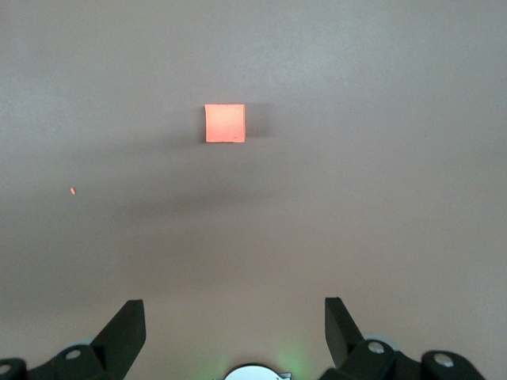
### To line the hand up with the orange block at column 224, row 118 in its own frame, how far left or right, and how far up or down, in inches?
Left 1.4 inches / up 5.4 inches

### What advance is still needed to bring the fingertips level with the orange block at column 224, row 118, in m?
0.353 meters

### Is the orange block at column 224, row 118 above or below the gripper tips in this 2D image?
Above

